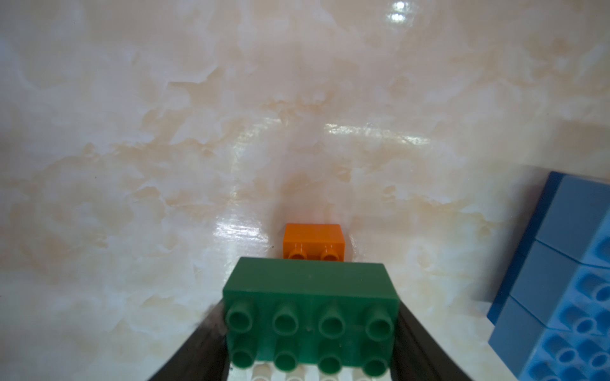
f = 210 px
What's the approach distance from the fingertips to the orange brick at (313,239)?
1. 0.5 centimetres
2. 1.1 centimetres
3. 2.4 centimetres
3.
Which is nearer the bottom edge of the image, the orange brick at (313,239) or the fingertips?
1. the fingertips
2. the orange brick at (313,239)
1.
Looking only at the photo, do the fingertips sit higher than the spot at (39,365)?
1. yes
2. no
1.
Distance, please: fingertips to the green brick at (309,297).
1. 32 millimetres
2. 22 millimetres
1.
